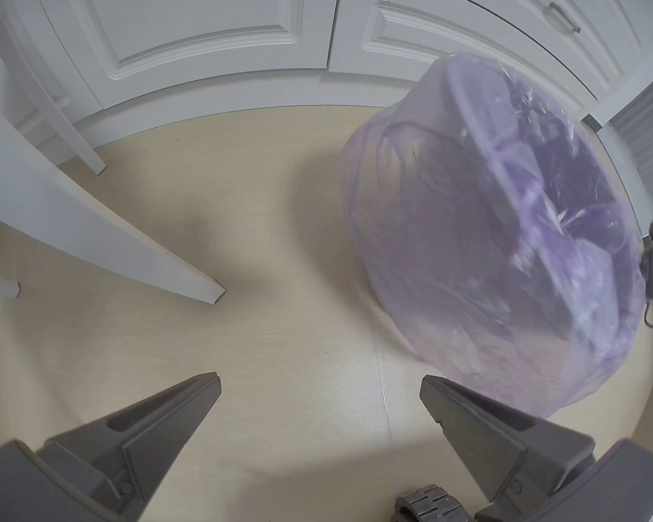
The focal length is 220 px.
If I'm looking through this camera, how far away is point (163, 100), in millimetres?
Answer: 282
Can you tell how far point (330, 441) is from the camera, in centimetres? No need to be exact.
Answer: 24
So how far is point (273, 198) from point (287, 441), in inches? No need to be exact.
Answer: 13
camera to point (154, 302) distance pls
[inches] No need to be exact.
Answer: 10
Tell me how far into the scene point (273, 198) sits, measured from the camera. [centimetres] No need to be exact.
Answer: 32
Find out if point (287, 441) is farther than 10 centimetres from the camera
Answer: Yes
